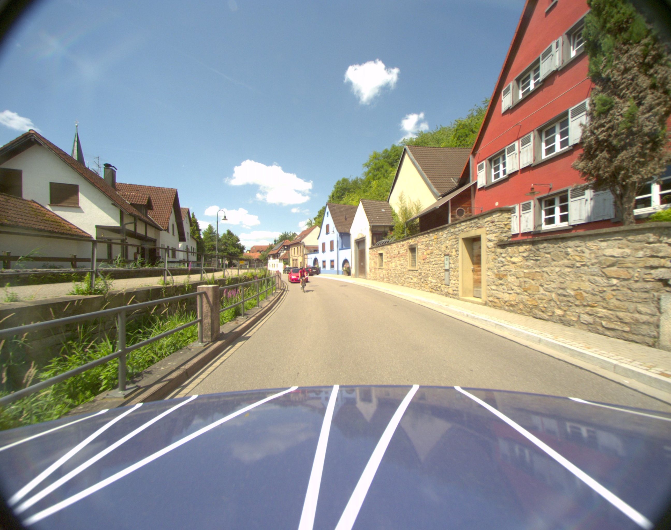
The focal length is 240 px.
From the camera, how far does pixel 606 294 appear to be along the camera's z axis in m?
4.14

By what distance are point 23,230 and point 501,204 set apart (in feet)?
68.3

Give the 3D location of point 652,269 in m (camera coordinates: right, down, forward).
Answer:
(4.80, 0.02, 3.58)

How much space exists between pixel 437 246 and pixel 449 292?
2.14 m

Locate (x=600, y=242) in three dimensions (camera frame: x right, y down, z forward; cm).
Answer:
(474, -45, 423)

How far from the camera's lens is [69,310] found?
3770 mm

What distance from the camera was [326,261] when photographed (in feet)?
131

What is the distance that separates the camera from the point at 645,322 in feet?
12.0

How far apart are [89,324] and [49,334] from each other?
0.60 meters

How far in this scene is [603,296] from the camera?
4209mm

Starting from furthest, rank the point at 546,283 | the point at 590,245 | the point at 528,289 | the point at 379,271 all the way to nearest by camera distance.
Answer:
the point at 379,271
the point at 528,289
the point at 546,283
the point at 590,245

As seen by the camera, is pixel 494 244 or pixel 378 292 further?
pixel 378 292

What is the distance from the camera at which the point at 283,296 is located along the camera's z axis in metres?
13.6

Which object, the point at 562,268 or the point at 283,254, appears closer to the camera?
the point at 562,268

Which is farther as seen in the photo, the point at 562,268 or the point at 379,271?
the point at 379,271

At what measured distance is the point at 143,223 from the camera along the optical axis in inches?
674

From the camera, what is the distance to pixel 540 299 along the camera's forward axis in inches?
212

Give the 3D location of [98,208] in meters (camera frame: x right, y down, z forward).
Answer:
(-14.44, -3.55, 14.28)

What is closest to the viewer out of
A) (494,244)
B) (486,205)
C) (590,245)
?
(590,245)

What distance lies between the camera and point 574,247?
4.65 metres

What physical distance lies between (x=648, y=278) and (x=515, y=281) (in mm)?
2489

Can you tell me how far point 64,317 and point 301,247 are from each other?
49.6 metres

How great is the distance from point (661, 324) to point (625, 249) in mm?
1207
